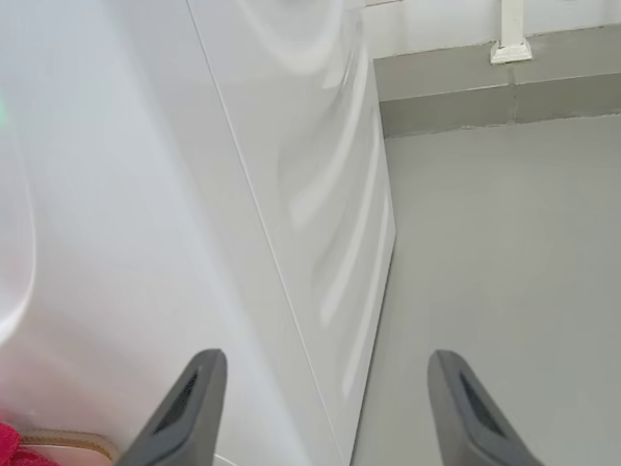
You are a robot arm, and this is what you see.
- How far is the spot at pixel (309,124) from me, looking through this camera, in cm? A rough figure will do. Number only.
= 36
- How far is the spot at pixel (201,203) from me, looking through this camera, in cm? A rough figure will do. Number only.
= 23
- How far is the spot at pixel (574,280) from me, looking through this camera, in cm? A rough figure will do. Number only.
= 58
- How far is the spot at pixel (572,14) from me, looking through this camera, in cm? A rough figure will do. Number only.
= 98
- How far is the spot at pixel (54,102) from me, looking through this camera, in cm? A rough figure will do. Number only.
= 21
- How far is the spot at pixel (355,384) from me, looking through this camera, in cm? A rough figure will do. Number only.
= 47
